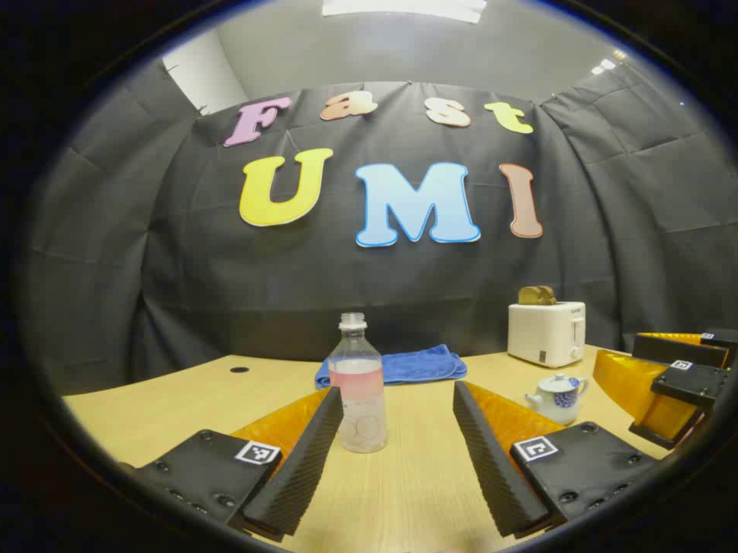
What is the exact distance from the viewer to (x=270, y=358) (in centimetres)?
71.7

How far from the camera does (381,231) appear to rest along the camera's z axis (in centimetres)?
71.2

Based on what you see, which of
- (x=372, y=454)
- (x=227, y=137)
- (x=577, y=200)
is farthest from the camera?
(x=227, y=137)

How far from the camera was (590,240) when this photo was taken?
2.136 feet

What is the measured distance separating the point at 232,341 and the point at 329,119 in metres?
1.045

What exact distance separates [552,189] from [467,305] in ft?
2.056

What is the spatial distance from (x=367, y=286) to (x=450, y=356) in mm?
323

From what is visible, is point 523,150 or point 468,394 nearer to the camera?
point 468,394

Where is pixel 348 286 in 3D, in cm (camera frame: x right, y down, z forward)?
(-5.9, 3.4, 70.6)

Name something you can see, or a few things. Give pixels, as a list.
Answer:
- water bottle (357, 388)
- table (151, 399)

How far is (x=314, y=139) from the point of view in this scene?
812 millimetres

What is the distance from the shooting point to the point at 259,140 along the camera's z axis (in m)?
0.846

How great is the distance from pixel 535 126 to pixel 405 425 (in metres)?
1.319

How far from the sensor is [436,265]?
0.691 meters

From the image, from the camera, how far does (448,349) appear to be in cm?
67.0

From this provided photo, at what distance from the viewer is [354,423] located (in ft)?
0.788

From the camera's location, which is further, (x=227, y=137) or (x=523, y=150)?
(x=227, y=137)

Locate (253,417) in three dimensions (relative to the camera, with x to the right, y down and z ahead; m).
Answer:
(-0.206, 0.270, 0.322)
